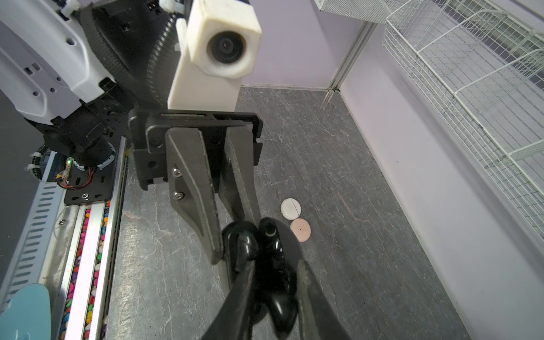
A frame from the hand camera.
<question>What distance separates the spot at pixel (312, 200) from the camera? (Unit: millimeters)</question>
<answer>It's about 505 millimeters away.</answer>
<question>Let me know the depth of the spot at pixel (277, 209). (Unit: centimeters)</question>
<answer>Depth: 46.9 centimeters.</answer>
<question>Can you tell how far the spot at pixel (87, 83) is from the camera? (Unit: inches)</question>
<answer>About 7.5 inches.</answer>
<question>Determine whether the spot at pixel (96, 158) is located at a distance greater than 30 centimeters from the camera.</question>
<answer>Yes</answer>
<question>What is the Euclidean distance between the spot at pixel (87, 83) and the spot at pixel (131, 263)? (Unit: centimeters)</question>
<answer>The distance is about 29.8 centimeters.</answer>
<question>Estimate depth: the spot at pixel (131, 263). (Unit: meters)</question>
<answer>It's 0.346 meters away.</answer>
